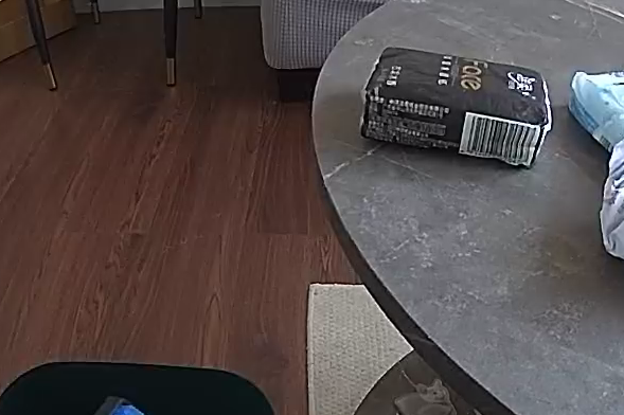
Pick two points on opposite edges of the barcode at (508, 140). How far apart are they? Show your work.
Real span ≈ 3.1 cm
Edge pixels: (462, 131), (538, 146)
Span in the image = √((538 - 462)² + (146 - 131)²) = 77 px
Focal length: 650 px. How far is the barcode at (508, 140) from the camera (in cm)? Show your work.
Distance from the camera = focal length × real span / span in the image = 650 × 3.1 / 77 = 26.2 cm
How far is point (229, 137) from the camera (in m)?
1.20
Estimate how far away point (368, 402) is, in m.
0.62
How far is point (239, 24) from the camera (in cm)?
161.7
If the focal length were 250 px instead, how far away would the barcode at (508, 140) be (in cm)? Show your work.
Distance from the camera = focal length × real span / span in the image = 250 × 3.1 / 77 = 10.1 cm
